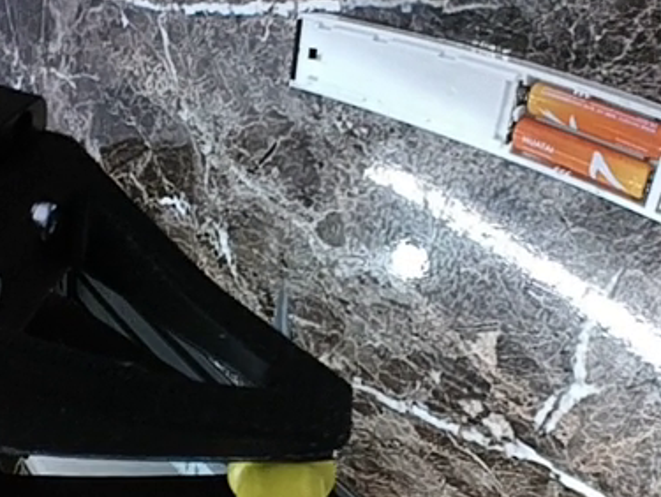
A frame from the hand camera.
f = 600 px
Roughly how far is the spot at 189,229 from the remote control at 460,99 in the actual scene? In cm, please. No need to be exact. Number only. 20
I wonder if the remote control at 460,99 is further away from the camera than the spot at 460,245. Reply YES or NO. NO
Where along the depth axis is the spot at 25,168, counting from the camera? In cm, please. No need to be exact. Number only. 10
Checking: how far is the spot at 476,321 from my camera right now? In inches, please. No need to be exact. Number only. 9
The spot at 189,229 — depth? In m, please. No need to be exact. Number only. 0.34
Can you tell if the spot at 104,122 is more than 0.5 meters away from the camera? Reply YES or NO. NO
